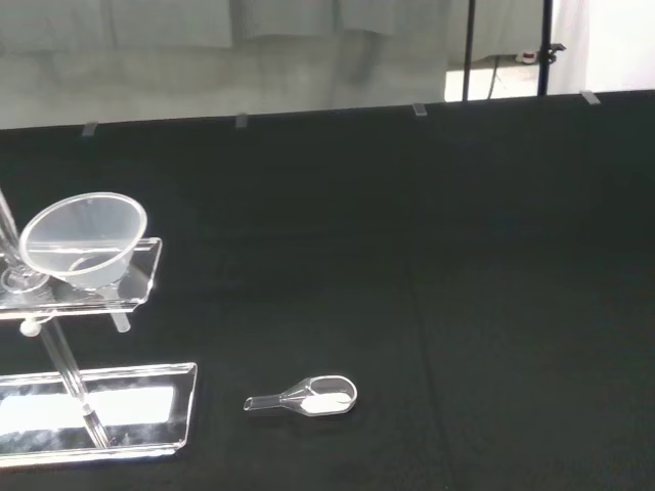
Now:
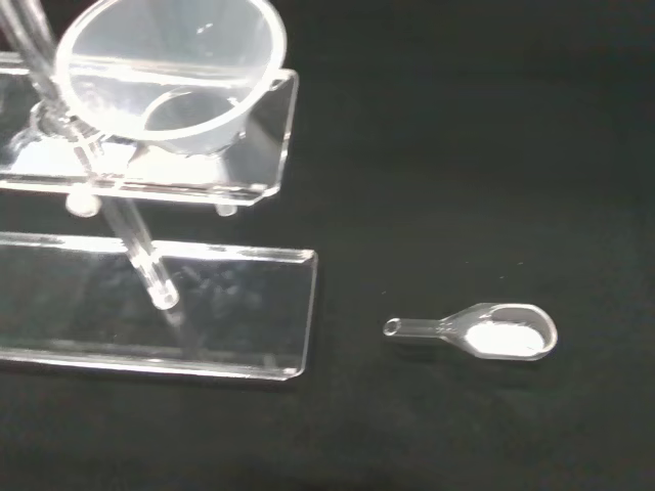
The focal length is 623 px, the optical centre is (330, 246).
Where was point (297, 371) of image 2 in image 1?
[181, 443]
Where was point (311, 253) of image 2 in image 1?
[193, 365]
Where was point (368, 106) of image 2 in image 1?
[235, 265]
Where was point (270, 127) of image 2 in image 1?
[144, 269]
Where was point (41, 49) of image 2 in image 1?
[11, 239]
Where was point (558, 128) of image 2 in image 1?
[363, 266]
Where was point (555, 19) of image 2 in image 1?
[362, 198]
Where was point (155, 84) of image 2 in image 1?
[75, 253]
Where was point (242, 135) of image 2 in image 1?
[127, 274]
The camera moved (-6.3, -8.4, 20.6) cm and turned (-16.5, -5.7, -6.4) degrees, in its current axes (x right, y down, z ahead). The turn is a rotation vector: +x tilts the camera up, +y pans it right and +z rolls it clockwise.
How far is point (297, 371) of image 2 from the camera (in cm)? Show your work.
Same point in image 1: (181, 443)
Lens distortion: small
Corrected for the turn = (181, 443) rotated by (16.5, 5.7, 6.4) degrees = (240, 243)
Parallax in y = 243 - 371 = -128 px
Pixels from centre = 243 - 246 = -3 px
Depth = (focal length * move down - pixels from centre * move ahead) / parallax = (623 * (-8.4) - (-3) * 20.6) / (-128) = (-5233.2 - (-61.8)) / (-128) = -5171.4 / (-128) = 40.4 cm
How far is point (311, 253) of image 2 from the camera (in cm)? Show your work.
Same point in image 1: (193, 365)
Lens distortion: small
Corrected for the turn = (193, 365) rotated by (16.5, 5.7, 6.4) degrees = (256, 172)
Parallax in y = 172 - 253 = -81 px
Pixels from centre = 172 - 246 = -74 px
Depth = (focal length * move down - pixels from centre * move ahead) / parallax = (623 * (-8.4) - (-74) * 20.6) / (-81) = (-5233.2 - (-1524.4)) / (-81) = -3708.8 / (-81) = 45.8 cm
